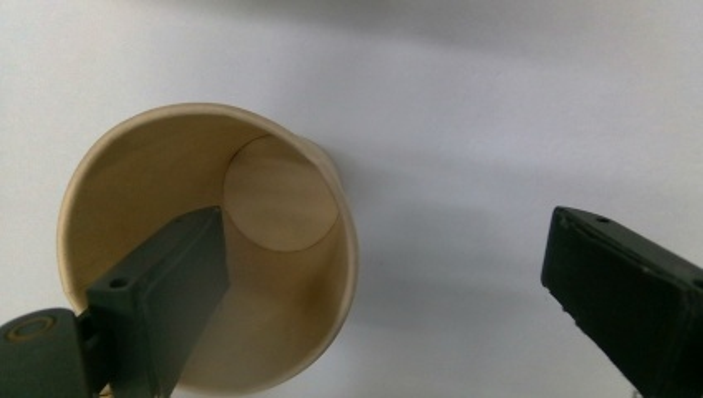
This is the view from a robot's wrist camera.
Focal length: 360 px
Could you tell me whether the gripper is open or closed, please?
The gripper is open.
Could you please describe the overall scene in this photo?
A plain tan cup is seen from its open end against a pale, whitish surface. Two dark gripper fingers come in from the lower left and the right, and the left one overlaps the cup's opening. Soft shadows fall across the surface.
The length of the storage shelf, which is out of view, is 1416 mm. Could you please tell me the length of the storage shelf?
The storage shelf is 1416 mm long.
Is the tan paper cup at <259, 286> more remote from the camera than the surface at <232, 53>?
No
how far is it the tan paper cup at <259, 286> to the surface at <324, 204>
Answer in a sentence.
It comes to 0.049 meters.
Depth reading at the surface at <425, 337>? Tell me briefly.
About 0.183 meters from the camera.
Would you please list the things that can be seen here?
A tan cup, two dark gripper fingers and a pale surface are in view.
